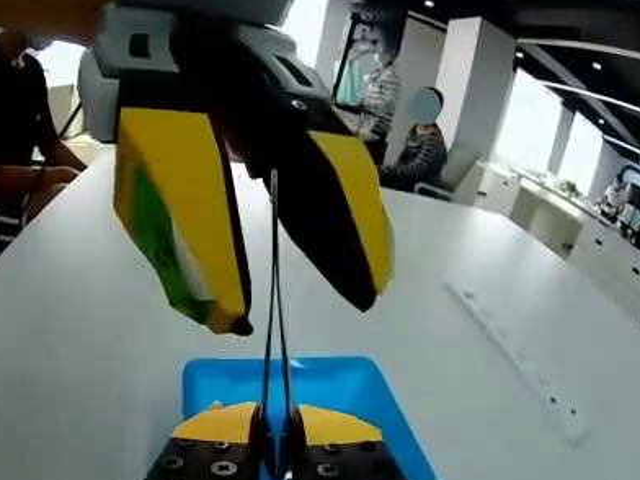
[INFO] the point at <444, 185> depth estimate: 84.0 in.
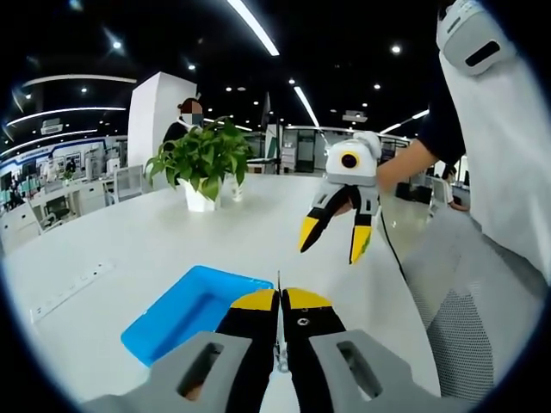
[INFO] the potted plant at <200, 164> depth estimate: 20.6 in.
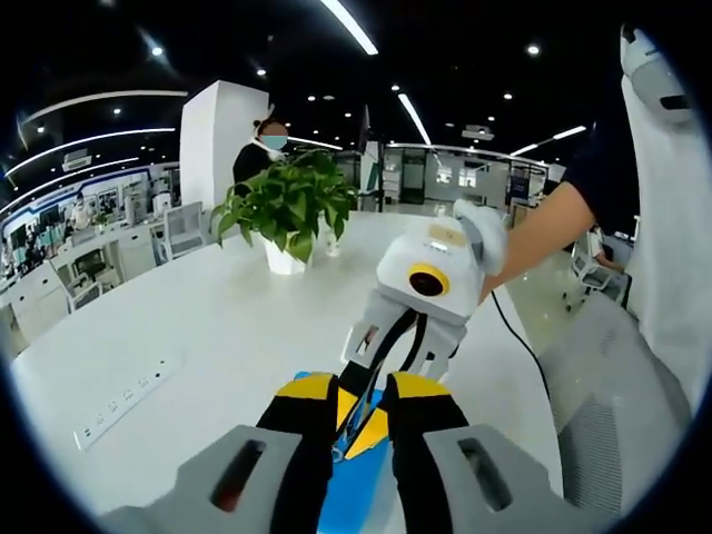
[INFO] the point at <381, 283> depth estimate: 6.9 in.
